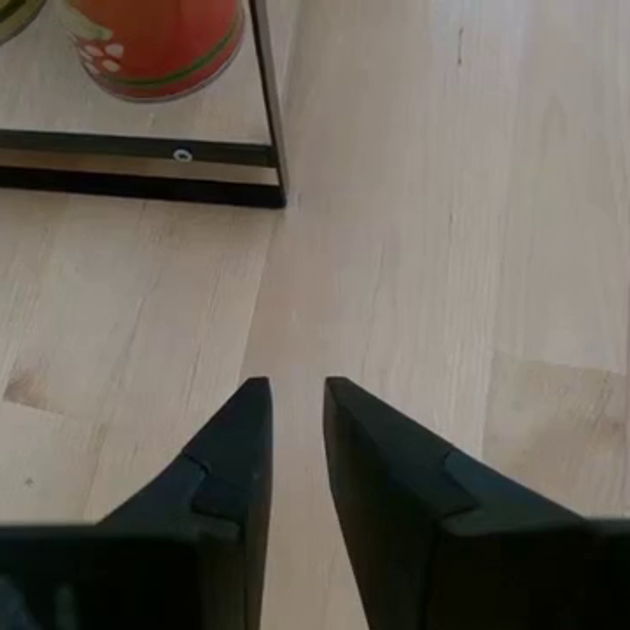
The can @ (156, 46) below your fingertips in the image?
no
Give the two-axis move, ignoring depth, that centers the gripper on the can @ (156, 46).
left 4.2 cm, up 7.3 cm
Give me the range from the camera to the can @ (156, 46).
roughly 18.9 cm
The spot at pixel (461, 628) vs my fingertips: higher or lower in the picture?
lower
